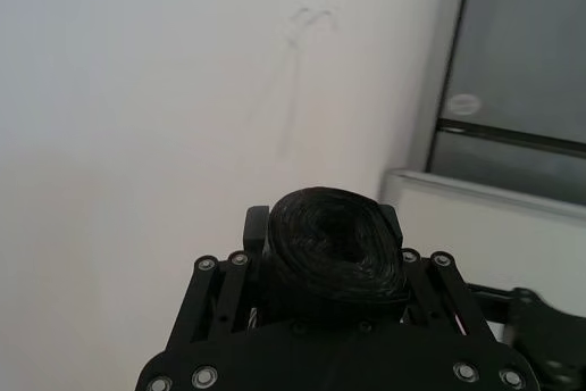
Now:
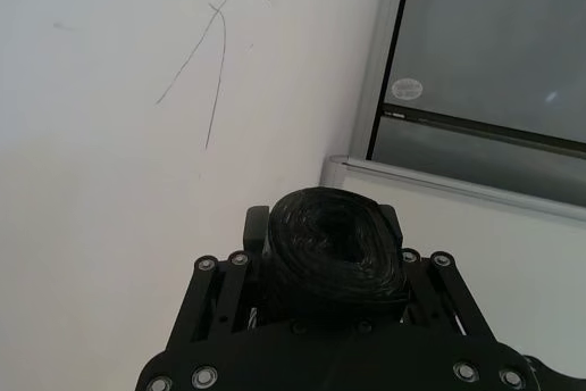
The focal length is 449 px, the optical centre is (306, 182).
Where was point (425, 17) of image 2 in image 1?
[482, 34]
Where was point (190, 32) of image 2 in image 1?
[269, 65]
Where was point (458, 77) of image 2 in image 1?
[516, 92]
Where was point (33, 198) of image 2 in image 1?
[157, 197]
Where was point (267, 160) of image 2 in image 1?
[330, 172]
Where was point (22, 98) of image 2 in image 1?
[155, 123]
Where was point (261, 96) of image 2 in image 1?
[325, 115]
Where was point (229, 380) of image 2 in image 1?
on the gripper
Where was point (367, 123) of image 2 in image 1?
[425, 138]
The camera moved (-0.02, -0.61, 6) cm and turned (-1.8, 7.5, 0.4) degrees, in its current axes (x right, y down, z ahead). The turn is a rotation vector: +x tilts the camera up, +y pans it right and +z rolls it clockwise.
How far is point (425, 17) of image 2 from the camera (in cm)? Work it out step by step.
Match in image 1: (482, 34)
Lens distortion: small
Without the rotation = (482, 34) rotated by (1.8, -7.5, -0.4) degrees = (418, 24)
Disparity in x = 418 - 425 = -7 px, too small to triangulate
Estimated depth ≈ 107.1 cm
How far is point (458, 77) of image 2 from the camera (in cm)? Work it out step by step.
Match in image 1: (516, 92)
Lens distortion: small
Without the rotation = (516, 92) rotated by (1.8, -7.5, -0.4) degrees = (449, 81)
Disparity in x = 449 - 458 = -9 px, too small to triangulate
Estimated depth ≈ 109.1 cm
